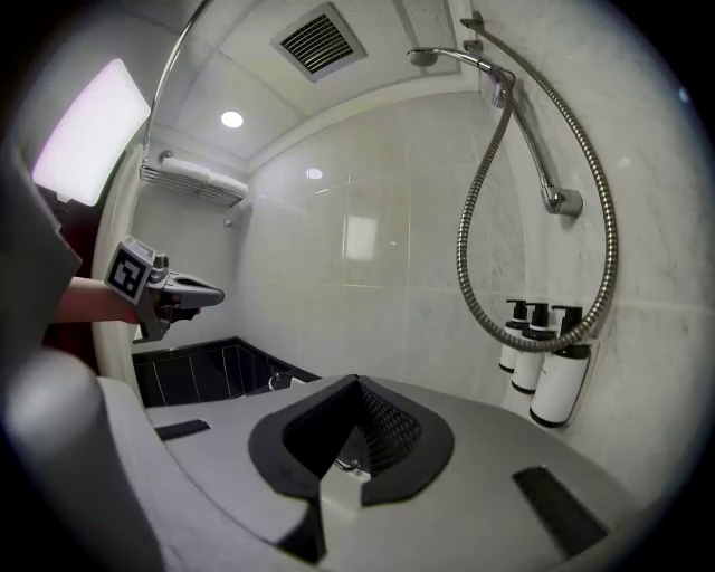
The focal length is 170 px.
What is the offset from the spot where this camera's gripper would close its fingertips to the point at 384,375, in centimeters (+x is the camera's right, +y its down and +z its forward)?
(9.4, 24.1, 42.7)

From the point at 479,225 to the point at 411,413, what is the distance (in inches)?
20.43

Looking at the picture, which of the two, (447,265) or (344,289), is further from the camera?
(344,289)

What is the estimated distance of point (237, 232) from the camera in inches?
39.64

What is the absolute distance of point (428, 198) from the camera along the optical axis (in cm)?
46.3

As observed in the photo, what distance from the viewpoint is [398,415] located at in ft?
0.221

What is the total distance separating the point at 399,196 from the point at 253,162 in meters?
1.134

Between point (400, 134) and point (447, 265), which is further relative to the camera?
point (400, 134)

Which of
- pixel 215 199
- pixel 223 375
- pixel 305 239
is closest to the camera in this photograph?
pixel 305 239

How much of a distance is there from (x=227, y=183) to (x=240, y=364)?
1.203 meters

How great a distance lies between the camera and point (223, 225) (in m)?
0.917

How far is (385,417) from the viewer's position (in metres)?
0.074

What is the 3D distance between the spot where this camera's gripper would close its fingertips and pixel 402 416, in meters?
0.050

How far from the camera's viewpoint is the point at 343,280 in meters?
0.604

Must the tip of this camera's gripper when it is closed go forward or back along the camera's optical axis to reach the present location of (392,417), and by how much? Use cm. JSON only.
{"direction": "back", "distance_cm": 3.6}

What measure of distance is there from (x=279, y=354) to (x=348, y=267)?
23.23 inches

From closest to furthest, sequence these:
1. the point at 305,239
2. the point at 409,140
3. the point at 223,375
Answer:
1. the point at 409,140
2. the point at 305,239
3. the point at 223,375

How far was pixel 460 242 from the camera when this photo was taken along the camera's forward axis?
0.212 meters

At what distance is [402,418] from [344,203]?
665 mm

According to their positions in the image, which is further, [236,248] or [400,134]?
[236,248]

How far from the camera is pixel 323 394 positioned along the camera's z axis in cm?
8.0

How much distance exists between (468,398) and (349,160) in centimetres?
96.0

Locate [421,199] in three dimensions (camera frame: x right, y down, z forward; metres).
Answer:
(0.195, -0.282, 0.472)

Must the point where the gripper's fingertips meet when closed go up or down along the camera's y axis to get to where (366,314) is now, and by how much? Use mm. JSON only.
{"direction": "down", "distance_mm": 31}

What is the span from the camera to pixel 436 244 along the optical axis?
458 millimetres

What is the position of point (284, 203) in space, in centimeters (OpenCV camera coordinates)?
(-38.4, -44.0, 76.8)

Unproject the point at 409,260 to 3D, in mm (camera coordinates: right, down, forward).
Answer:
(152, -87, 496)
